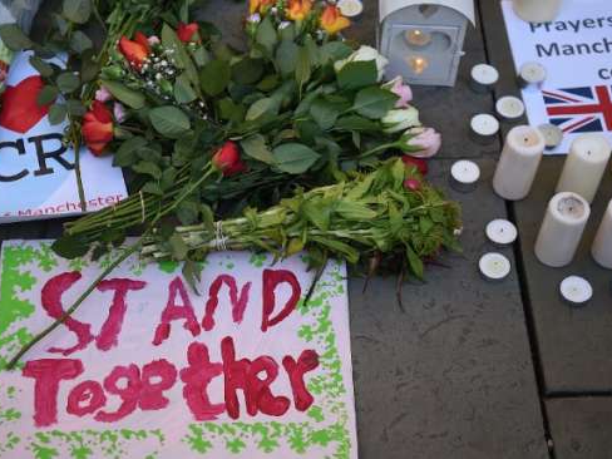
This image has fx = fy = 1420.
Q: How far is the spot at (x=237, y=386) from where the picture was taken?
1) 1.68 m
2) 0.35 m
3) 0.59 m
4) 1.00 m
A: 1
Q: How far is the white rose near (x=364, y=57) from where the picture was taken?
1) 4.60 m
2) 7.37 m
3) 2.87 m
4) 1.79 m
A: 4
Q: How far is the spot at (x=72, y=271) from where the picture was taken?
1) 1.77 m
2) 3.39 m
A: 1
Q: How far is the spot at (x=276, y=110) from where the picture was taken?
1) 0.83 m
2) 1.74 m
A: 2
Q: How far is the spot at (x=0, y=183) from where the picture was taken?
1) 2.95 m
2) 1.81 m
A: 2
